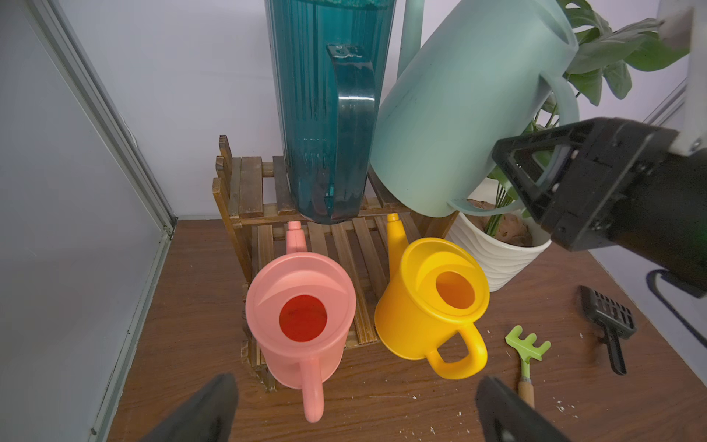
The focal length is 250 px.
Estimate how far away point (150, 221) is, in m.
0.55
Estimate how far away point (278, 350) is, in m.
0.20
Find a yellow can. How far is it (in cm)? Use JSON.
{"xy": [433, 302], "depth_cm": 23.9}
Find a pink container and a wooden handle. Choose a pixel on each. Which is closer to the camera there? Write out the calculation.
Pink container: pixel (300, 301), depth ≈ 22.8 cm
Wooden handle: pixel (526, 390), depth ≈ 45.1 cm
Comparison: 22.8 < 45.1
Closer to the camera: pink container
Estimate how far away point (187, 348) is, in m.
0.45
